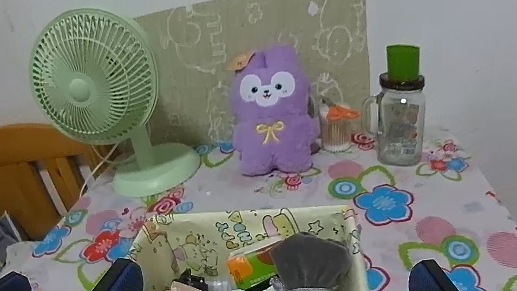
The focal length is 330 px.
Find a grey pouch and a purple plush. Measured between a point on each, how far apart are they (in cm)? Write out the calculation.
Grey pouch: pixel (309, 263), depth ≈ 23.0 cm
Purple plush: pixel (276, 131), depth ≈ 52.5 cm
Offset in the image plane ≈ 12.8 cm
Depth offset = 52.5 − 23.0 = 29.5 cm
Straight-line distance = √(offset in the image plane² + depth offset²) = √(12.8² + 29.5²) = 32.2 cm
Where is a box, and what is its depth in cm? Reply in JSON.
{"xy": [170, 243], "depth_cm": 32.4}
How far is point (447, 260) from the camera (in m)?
0.34
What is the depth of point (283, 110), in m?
0.53
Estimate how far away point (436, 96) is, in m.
0.60
